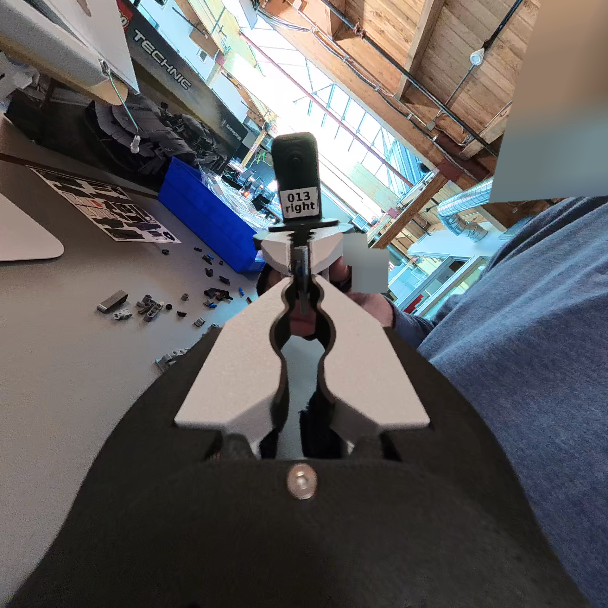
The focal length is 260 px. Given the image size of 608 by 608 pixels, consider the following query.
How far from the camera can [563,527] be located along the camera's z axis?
135 millimetres

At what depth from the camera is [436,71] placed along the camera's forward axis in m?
3.132

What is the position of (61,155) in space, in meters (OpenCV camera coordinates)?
(-0.421, -0.258, 0.443)

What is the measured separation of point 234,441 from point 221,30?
719.4 cm

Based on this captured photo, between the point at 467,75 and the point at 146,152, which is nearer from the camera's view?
the point at 146,152

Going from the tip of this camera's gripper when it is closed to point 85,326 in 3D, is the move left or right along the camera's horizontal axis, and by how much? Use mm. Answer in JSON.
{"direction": "left", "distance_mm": 193}

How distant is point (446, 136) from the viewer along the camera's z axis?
3.652 meters

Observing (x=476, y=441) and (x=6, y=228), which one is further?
(x=6, y=228)

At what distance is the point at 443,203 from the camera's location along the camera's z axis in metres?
4.050

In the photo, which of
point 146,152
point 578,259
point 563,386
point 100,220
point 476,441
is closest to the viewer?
point 476,441

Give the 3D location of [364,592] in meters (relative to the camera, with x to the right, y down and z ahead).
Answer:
(0.009, 0.042, 0.037)

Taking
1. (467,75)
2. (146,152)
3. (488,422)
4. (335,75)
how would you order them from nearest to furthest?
(488,422) → (146,152) → (467,75) → (335,75)

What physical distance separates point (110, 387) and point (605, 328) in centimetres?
35.3

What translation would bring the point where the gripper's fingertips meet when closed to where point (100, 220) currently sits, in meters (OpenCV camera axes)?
(-0.297, -0.106, 0.219)

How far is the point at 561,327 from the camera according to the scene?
0.184 m

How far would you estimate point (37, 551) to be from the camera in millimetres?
121

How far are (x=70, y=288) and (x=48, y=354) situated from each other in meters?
0.084

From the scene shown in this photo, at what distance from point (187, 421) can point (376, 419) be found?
0.047 m

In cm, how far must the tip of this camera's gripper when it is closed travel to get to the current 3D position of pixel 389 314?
21.5

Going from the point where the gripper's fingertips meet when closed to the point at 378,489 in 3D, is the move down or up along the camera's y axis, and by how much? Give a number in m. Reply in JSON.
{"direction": "down", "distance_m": 0.050}

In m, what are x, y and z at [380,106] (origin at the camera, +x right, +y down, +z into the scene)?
(1.113, -2.867, 3.698)

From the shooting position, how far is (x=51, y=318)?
0.211 meters

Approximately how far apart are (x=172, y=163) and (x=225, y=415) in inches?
25.95

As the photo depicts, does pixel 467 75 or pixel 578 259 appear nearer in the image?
pixel 578 259

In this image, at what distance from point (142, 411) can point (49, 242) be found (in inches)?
12.45

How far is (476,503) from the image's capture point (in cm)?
4.9

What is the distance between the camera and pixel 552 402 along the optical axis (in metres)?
0.162
